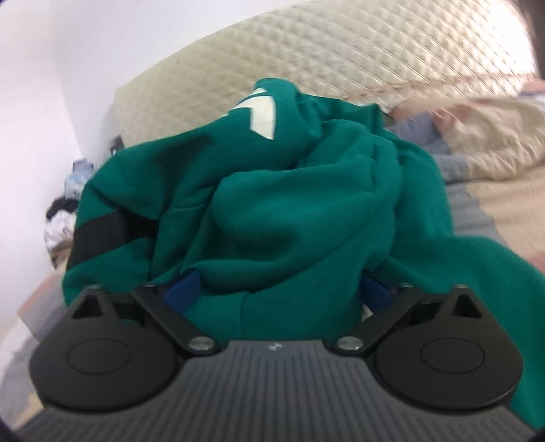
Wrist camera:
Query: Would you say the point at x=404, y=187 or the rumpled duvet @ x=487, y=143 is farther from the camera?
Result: My answer is the rumpled duvet @ x=487, y=143.
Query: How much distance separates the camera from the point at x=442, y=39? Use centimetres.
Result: Approximately 53.9 cm.
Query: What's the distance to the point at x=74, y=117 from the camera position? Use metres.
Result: It's 1.033 m away.
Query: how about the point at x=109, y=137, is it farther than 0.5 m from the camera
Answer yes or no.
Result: yes
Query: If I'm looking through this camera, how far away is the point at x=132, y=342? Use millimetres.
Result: It's roughly 51 mm from the lens.
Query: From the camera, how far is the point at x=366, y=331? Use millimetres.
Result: I'd estimate 62 mm.
